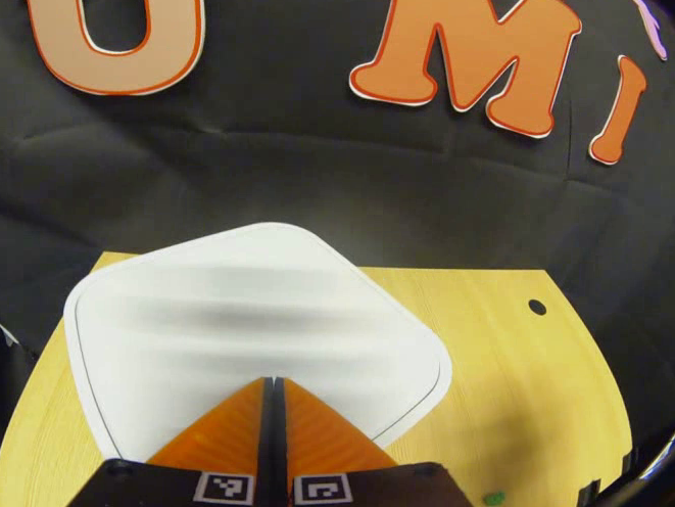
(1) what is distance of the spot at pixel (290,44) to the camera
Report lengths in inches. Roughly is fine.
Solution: 13 inches
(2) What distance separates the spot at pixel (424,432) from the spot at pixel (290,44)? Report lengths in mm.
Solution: 658 millimetres
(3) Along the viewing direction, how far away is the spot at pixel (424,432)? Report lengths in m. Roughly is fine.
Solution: 0.45 metres
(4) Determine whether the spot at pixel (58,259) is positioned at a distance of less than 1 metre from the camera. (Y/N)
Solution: Y
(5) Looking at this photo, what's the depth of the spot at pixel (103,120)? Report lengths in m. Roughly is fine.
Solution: 0.35 metres
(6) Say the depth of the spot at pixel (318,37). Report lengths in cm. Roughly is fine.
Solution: 32 centimetres
